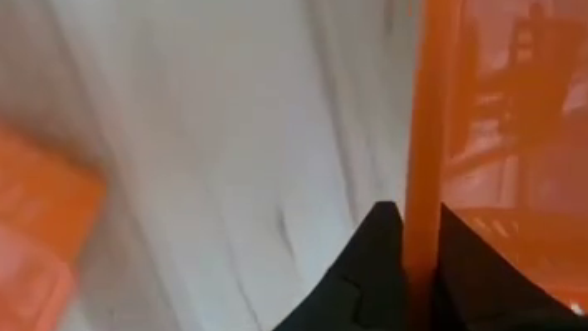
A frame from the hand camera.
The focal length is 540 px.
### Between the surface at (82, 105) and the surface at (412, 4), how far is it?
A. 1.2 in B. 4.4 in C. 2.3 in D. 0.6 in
B

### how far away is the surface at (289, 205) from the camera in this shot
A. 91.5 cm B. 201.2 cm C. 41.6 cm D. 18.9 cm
D

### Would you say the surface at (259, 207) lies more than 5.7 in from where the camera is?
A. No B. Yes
B

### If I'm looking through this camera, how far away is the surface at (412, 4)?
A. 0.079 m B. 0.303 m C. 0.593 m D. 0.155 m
D

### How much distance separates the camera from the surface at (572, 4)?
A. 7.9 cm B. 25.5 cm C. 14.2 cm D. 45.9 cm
C

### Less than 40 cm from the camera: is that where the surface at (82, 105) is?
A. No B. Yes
B

